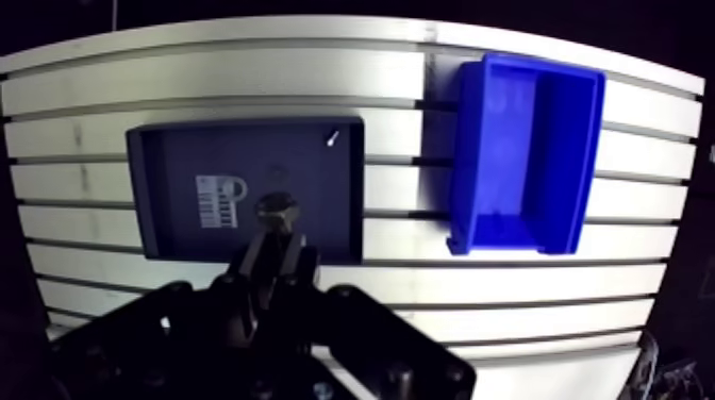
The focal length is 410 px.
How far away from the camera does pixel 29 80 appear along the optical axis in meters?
0.320

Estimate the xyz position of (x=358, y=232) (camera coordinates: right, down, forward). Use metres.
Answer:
(0.004, 0.019, 0.356)

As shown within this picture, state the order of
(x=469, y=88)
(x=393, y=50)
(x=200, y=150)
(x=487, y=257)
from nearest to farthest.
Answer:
1. (x=469, y=88)
2. (x=393, y=50)
3. (x=200, y=150)
4. (x=487, y=257)

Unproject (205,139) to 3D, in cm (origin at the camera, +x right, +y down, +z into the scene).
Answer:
(-13.0, -6.3, 34.1)

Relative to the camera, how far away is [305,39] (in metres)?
0.322

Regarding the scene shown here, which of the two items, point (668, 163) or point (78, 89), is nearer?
point (78, 89)

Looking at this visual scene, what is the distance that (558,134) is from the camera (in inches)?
12.53

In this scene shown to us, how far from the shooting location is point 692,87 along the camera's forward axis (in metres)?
0.319

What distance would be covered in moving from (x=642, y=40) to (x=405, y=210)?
1336 millimetres

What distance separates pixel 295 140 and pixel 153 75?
5.84 inches

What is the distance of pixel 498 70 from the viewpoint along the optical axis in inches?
12.78

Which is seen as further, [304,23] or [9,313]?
[9,313]

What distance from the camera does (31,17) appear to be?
2.813 ft

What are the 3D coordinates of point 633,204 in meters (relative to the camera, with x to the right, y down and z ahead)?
(0.304, -0.007, 0.366)

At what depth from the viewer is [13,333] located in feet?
3.583

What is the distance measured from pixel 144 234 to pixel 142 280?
8.1 centimetres

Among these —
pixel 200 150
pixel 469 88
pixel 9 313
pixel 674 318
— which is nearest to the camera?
pixel 469 88

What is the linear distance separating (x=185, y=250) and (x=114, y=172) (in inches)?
4.29

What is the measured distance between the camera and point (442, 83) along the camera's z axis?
0.330 meters

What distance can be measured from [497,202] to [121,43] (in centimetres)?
38.5

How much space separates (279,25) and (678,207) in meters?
0.472

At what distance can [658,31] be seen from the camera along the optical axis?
3.481 ft

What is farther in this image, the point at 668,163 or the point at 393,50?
the point at 668,163
